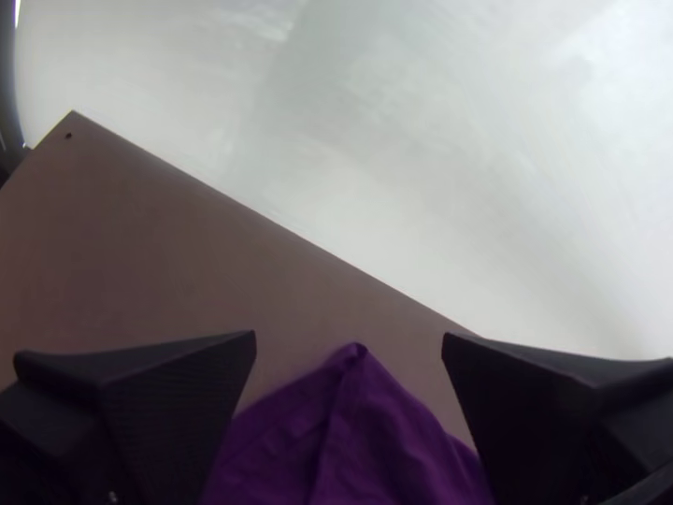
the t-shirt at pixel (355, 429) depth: 22.2 cm.
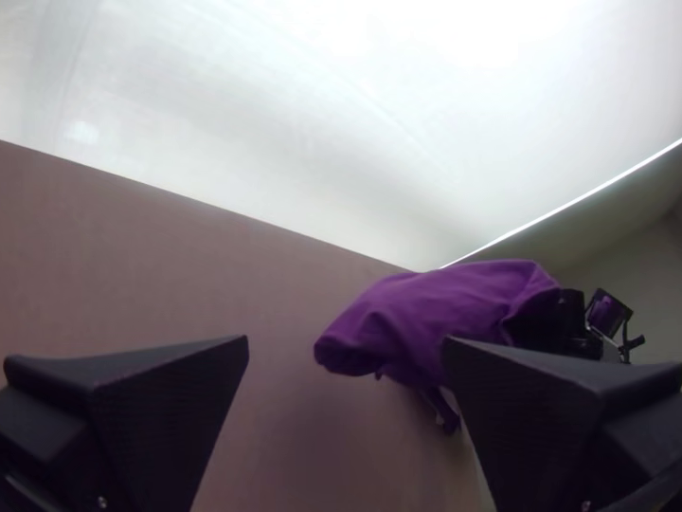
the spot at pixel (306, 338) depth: 48.5 cm.
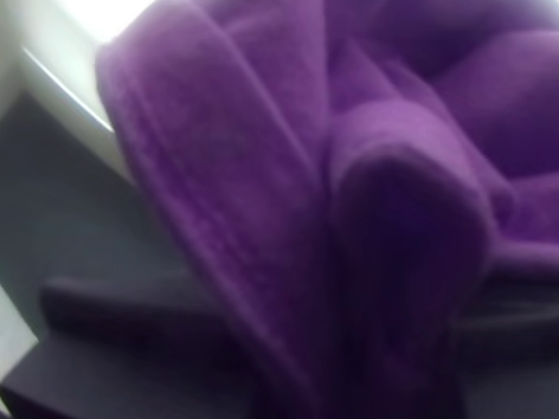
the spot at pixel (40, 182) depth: 174.9 cm.
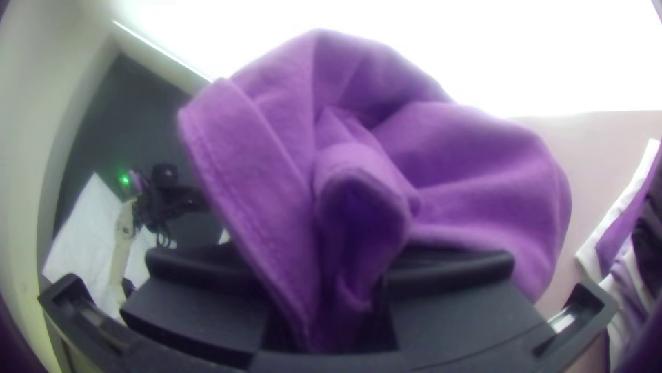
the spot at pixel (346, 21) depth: 44.5 cm.
